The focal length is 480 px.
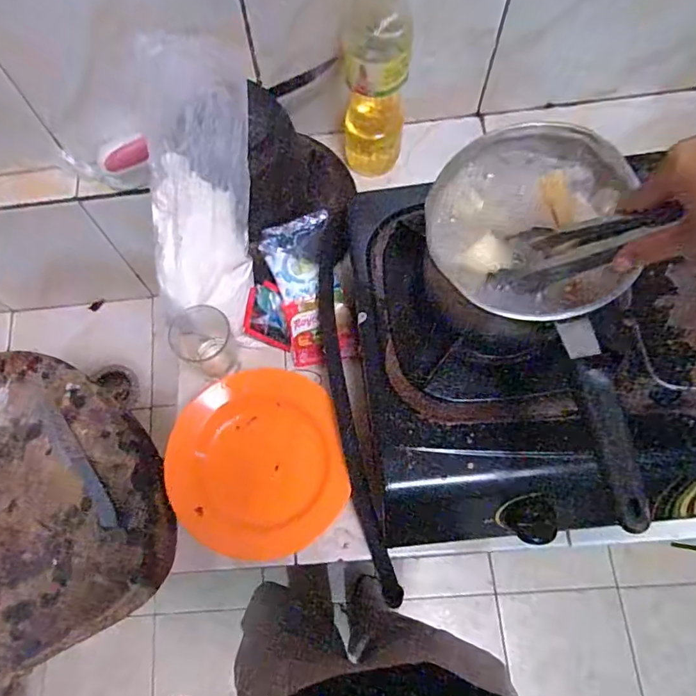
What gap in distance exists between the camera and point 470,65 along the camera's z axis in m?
0.675

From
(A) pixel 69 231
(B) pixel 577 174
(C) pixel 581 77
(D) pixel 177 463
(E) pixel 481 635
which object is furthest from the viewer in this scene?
(E) pixel 481 635

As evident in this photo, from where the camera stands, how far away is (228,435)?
55.2cm

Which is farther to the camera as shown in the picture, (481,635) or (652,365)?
(481,635)

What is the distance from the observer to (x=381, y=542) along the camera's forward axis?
48.9cm

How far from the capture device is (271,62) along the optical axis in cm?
63.9

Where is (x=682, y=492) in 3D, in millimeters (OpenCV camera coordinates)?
(311, 139, 459)

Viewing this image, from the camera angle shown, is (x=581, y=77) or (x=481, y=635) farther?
(x=481, y=635)

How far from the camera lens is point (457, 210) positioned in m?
0.430

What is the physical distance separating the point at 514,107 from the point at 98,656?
1.578m

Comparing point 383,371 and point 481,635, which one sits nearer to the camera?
point 383,371

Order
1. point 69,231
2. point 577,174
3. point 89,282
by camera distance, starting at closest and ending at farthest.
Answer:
1. point 577,174
2. point 69,231
3. point 89,282

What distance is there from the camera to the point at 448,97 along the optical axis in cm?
70.8

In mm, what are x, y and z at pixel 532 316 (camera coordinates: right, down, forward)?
(137, -20, 379)

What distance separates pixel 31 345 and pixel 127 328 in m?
0.212

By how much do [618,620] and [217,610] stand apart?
0.989 meters

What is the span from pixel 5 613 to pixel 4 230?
2.052ft

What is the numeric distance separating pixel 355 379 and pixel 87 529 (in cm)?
33.2

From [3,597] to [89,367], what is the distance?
51.8 centimetres

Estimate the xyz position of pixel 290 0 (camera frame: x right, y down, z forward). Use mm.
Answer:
(-68, -380, 591)

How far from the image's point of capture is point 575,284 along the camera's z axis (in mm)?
398

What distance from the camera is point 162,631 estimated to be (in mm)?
1098

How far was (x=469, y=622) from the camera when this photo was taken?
1.127 metres
